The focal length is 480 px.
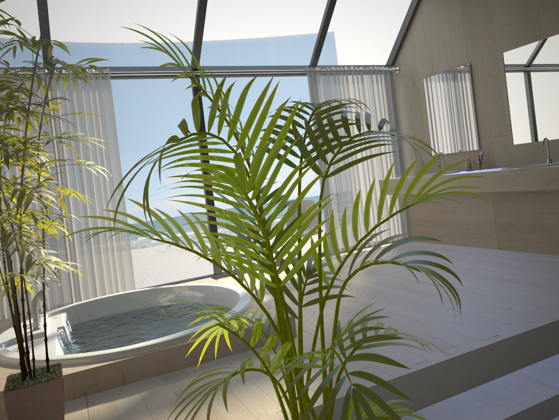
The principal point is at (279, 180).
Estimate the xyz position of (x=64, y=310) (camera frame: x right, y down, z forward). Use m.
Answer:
(-1.60, 0.96, 3.59)

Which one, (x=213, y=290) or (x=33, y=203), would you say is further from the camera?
(x=33, y=203)

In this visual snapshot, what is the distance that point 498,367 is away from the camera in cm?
237

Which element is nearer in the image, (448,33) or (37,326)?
(37,326)

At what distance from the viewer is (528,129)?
437 centimetres

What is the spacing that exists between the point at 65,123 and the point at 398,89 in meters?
3.75

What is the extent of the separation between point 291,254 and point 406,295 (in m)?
2.61

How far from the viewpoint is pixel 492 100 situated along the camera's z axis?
4.67 m

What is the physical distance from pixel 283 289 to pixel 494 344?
155 cm

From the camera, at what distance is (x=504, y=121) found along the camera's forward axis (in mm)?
4587

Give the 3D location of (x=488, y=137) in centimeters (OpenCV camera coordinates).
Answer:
(206, -43, 477)

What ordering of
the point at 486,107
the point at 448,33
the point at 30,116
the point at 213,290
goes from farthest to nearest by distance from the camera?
the point at 448,33 → the point at 486,107 → the point at 213,290 → the point at 30,116

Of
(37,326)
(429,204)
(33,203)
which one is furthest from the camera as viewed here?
(429,204)

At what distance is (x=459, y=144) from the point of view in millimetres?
5074

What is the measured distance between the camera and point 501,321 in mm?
2671

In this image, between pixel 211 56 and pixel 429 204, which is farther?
pixel 211 56

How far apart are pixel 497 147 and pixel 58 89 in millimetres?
4116

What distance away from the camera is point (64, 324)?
3.25 metres

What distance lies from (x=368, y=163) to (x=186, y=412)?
4.06 m

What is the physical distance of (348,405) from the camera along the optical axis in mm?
857

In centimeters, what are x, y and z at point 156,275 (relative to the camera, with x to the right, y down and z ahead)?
(-374, 286, 1468)

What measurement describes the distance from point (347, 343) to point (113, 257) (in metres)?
2.55

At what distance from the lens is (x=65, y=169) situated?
13.8ft
